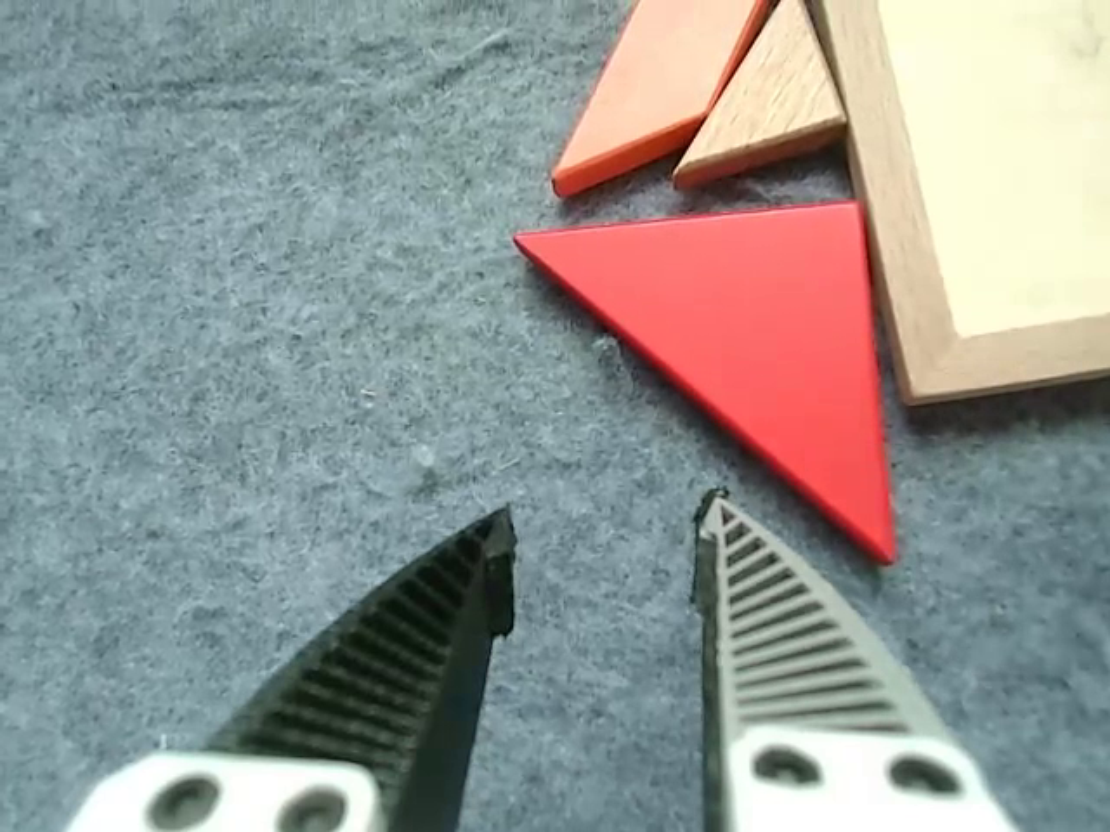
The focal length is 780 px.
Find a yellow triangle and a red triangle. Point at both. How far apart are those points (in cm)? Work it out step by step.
Yellow triangle: pixel (781, 111), depth ≈ 15.3 cm
Red triangle: pixel (750, 304), depth ≈ 14.7 cm
Gap in the image plane ≈ 3.9 cm
Depth gap = 15.3 − 14.7 = 0.6 cm
Total distance = √(gap in the image plane² + depth gap²) = √(3.9² + 0.6²) = 3.9 cm
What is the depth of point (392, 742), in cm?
8.4
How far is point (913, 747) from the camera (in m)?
0.073
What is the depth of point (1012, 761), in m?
0.132
